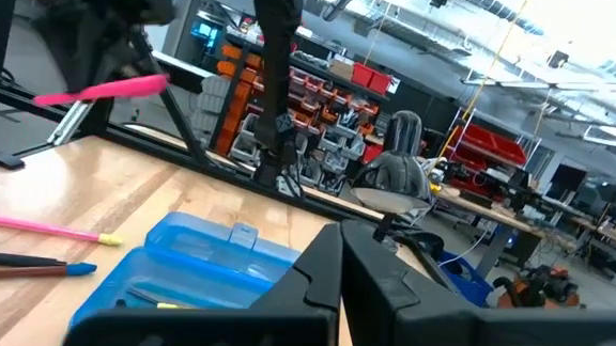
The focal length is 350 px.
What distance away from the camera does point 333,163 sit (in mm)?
2301

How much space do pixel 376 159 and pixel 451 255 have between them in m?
2.67

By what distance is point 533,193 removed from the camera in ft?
11.27

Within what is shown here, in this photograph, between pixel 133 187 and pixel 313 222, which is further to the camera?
pixel 313 222

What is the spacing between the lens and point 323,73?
7.227 ft

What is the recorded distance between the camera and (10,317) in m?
0.26

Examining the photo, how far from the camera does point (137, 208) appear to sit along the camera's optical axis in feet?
1.61

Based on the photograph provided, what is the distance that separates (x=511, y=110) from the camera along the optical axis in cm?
480.1

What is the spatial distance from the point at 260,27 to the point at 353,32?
448.3cm

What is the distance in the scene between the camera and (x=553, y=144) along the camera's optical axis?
15.549 feet

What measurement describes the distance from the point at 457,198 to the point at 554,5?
2891mm

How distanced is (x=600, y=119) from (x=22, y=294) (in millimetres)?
6025

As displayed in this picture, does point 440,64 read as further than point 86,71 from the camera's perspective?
Yes

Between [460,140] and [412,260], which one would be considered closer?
[412,260]

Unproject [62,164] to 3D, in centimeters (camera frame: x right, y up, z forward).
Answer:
(-37.4, 1.2, 52.0)

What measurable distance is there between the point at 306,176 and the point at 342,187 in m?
0.26

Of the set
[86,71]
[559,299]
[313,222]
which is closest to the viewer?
[86,71]

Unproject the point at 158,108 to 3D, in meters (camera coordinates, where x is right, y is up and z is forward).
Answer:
(-1.410, 0.610, 3.256)

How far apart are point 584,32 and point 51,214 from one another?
5.25 meters

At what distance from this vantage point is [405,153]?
1.811ft

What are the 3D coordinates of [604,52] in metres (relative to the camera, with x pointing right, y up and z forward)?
(3.503, 1.419, 4.114)

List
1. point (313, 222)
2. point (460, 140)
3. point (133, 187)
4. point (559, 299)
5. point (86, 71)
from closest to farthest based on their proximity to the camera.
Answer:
point (86, 71), point (133, 187), point (313, 222), point (559, 299), point (460, 140)

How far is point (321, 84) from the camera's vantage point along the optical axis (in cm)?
222.0
